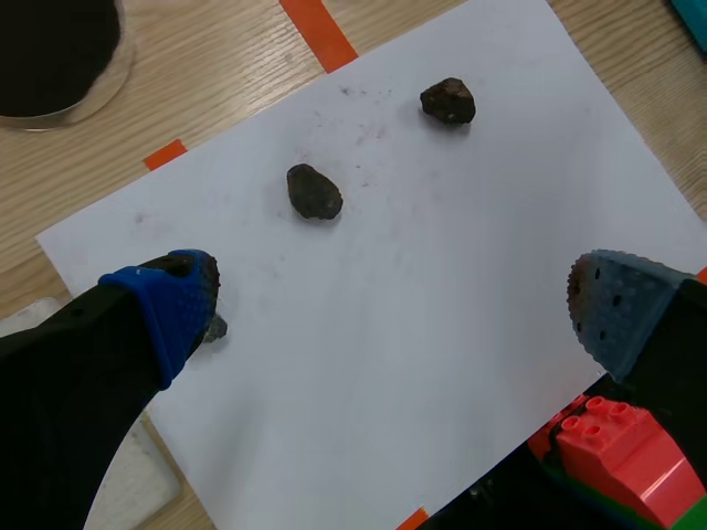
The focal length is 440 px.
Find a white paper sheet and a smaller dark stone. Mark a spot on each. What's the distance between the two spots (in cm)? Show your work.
White paper sheet: pixel (401, 347), depth ≈ 21.2 cm
Smaller dark stone: pixel (315, 195), depth ≈ 19.9 cm
Difference in the image plane ≈ 8.2 cm
Depth difference = 21.2 − 19.9 = 1.3 cm
Total distance = √(difference in the image plane² + depth difference²) = √(8.2² + 1.3²) = 8.3 cm
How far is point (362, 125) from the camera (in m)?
0.224
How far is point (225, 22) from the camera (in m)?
0.220
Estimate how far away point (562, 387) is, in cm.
22.2
